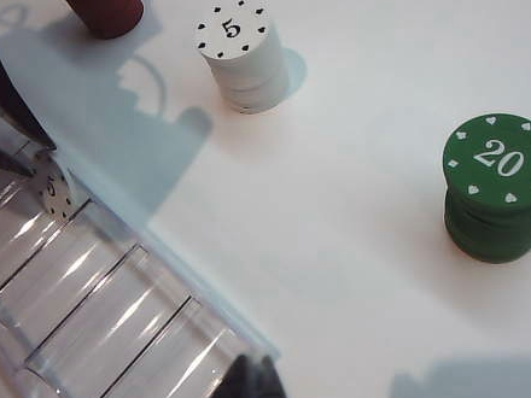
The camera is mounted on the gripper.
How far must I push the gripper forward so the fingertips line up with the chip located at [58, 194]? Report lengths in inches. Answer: 6.5 inches.
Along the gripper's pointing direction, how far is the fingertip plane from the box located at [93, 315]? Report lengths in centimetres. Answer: 11.4 centimetres.
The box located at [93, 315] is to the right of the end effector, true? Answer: No.
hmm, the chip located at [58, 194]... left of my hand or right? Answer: Left.
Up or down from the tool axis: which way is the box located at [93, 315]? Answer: Down.
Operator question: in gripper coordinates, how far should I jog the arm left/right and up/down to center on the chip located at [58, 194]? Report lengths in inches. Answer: 4.8 inches left, 3.6 inches down.
